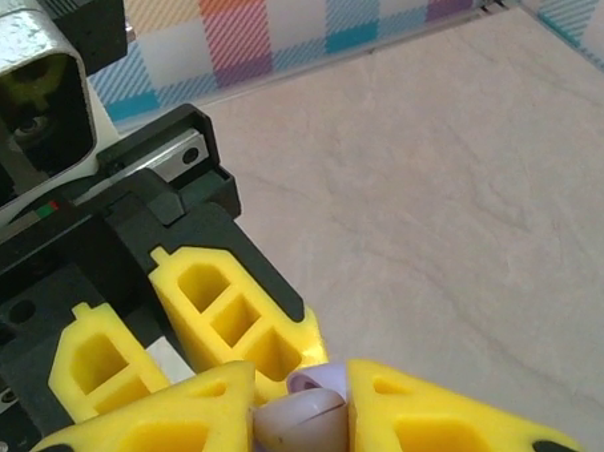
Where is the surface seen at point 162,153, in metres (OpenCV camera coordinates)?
(-0.041, -0.021, 0.150)

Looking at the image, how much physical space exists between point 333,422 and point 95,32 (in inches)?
3.36

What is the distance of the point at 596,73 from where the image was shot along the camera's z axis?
66.0cm

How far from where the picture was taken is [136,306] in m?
0.161

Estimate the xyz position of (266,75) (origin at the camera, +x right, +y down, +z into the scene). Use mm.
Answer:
(-49, -210, 715)

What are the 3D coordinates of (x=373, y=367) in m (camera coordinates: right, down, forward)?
(0.012, 0.023, 0.087)

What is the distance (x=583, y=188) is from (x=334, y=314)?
0.304 meters

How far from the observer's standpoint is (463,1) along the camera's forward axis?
0.818m

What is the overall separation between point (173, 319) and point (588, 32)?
752 mm

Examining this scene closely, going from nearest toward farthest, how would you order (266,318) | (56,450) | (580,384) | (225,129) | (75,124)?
(56,450) < (75,124) < (266,318) < (580,384) < (225,129)

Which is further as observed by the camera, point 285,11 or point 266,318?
point 285,11

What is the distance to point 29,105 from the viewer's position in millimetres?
85

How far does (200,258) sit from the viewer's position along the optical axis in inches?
5.03

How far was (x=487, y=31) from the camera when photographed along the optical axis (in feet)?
2.359

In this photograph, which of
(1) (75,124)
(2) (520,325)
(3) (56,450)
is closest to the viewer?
(3) (56,450)

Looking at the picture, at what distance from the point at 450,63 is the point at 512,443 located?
687 millimetres

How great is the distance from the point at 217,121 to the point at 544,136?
0.389m

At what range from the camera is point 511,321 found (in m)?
0.480

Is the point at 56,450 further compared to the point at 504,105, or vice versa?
the point at 504,105

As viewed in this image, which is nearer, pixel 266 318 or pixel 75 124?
pixel 75 124

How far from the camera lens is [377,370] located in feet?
0.281

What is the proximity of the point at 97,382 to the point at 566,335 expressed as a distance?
0.453 metres

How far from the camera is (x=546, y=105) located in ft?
2.071
